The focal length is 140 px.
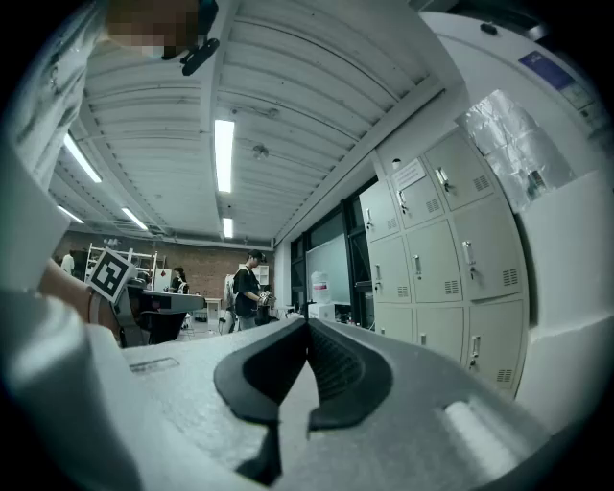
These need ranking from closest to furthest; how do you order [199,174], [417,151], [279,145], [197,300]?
[197,300] → [417,151] → [279,145] → [199,174]

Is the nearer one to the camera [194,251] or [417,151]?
[417,151]

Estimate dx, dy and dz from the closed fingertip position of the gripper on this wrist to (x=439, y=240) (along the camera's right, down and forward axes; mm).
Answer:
(714, -79, 514)

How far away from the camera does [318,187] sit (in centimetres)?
268.1

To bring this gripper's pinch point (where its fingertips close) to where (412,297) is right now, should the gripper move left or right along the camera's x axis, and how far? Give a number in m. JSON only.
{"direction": "right", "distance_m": 0.624}

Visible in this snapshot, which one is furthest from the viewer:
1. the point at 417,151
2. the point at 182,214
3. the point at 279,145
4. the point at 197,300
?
the point at 182,214

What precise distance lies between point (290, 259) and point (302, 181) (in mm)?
2660

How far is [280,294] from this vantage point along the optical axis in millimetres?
4370

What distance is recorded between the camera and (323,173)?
2.339 meters

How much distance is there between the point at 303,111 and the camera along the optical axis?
131.2 cm

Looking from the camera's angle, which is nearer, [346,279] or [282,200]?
[346,279]

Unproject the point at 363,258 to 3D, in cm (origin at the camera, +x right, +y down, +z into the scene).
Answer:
(87.1, 21.2, 221.0)

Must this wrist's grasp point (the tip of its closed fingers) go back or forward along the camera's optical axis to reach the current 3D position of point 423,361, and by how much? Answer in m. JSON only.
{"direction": "back", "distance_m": 0.064}

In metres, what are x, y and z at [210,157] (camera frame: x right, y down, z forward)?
(-1.410, -1.265, 1.674)

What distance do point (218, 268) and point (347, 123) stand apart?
507.3cm

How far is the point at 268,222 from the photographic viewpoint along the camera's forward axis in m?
3.997

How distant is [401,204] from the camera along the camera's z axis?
2.789ft

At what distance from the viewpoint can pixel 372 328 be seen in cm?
189.6

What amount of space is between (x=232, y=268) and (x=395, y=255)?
4.887m

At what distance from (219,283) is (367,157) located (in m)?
5.113

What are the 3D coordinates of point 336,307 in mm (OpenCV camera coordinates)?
(532, 1182, 2598)

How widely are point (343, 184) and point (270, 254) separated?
3739 millimetres

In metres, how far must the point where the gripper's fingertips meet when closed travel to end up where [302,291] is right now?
3.927

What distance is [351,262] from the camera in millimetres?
2194

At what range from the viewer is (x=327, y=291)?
2.070 meters

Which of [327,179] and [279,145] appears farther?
[327,179]

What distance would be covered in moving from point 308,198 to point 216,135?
2121 millimetres
